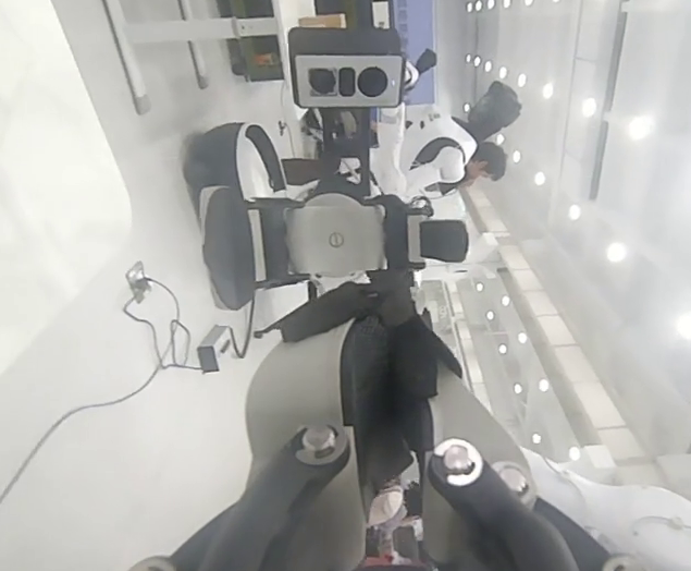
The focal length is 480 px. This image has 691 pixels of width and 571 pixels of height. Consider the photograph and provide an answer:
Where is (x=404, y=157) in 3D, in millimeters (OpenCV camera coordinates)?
(288, -567, 2266)

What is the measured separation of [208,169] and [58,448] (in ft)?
4.38

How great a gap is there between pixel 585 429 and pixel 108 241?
6183mm

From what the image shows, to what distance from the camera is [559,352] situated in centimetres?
616.2

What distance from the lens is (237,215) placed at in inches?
10.25

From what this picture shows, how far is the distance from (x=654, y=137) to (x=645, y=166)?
0.954 feet

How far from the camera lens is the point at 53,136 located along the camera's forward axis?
45.7 cm

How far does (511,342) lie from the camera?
21.547ft

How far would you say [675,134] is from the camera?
4742mm

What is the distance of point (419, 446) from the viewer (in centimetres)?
10.3

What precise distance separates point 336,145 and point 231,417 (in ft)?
7.81

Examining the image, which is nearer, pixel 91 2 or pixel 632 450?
pixel 91 2

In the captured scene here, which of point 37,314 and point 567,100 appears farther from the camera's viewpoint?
point 567,100

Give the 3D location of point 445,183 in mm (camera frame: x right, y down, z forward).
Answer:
(477, -453, 2243)

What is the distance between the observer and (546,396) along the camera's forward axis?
600.5 cm

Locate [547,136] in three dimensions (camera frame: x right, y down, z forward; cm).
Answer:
(292.7, -207.3, 685.4)

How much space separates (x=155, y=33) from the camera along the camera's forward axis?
6.489 ft

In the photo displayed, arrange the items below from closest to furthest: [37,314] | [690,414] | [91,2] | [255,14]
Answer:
[37,314], [91,2], [255,14], [690,414]

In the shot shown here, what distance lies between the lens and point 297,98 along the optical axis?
1.006 feet

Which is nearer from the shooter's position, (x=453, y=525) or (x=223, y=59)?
(x=453, y=525)

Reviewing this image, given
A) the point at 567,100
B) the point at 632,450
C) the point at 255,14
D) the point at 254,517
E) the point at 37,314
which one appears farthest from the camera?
the point at 567,100

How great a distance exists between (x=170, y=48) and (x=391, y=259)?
2386 millimetres

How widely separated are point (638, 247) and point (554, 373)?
1890mm
